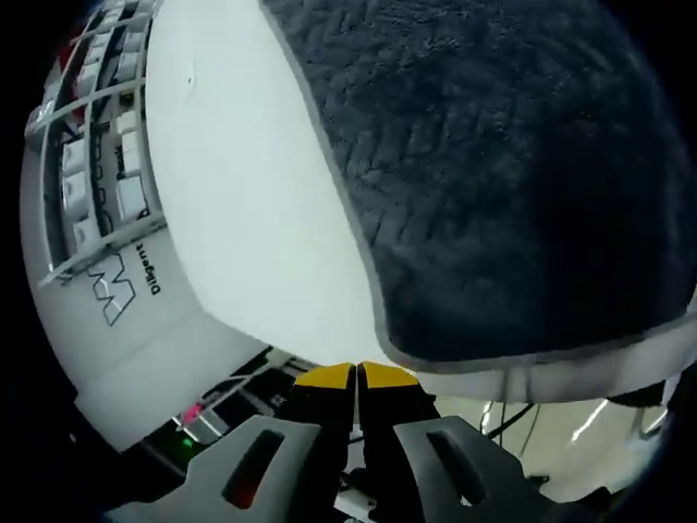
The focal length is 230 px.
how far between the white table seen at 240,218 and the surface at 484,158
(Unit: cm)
~27 cm
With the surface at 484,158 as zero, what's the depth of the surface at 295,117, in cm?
~6 cm
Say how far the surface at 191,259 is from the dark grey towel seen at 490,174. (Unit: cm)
~71 cm
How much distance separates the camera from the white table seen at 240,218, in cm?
~26 cm
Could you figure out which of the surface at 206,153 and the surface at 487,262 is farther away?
the surface at 206,153
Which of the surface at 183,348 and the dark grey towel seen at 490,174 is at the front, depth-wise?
the dark grey towel seen at 490,174
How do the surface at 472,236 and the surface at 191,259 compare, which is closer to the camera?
the surface at 472,236
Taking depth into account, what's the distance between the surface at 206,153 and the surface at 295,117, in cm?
~20 cm
